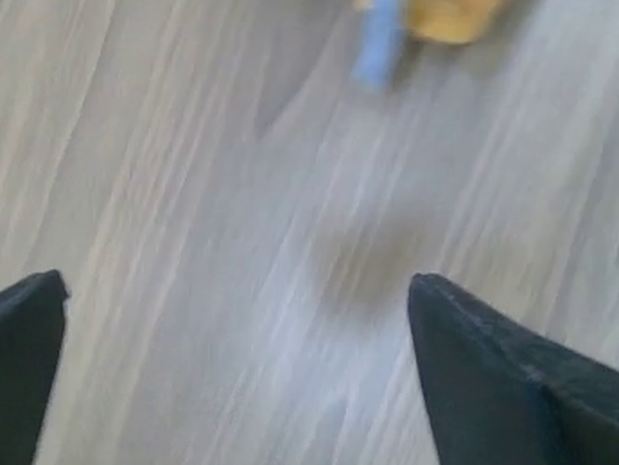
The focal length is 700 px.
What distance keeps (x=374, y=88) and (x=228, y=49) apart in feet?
0.20

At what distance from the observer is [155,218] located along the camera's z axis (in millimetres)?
282

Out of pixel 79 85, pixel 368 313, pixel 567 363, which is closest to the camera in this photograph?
pixel 567 363

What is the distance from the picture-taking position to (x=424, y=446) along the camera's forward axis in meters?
0.26

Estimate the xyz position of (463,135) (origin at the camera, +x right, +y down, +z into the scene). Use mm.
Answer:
(53, -34, 247)

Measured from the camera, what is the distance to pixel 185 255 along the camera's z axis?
0.28 metres

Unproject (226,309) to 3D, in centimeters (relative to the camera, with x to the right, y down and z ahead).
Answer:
(-3.3, 3.0, 27.5)

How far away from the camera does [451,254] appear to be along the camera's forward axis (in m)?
0.25

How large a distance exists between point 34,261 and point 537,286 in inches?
8.05

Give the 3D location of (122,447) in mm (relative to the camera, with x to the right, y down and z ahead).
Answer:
(-78, 90, 290)

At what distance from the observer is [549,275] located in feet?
0.79

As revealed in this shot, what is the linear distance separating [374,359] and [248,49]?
12.6cm

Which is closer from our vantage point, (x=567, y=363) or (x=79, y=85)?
(x=567, y=363)

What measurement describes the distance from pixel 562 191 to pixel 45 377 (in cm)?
17.7

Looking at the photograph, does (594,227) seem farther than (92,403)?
No

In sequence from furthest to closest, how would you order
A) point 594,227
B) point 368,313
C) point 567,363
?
point 368,313 > point 594,227 > point 567,363

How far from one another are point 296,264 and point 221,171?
0.155 feet

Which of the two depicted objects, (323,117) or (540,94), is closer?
(540,94)

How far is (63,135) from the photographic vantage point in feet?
0.96

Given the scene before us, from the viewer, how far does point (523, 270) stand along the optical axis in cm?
24.4

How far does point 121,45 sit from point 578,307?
20.1 centimetres

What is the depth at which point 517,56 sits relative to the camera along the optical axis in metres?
0.24

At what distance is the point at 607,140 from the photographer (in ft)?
0.77
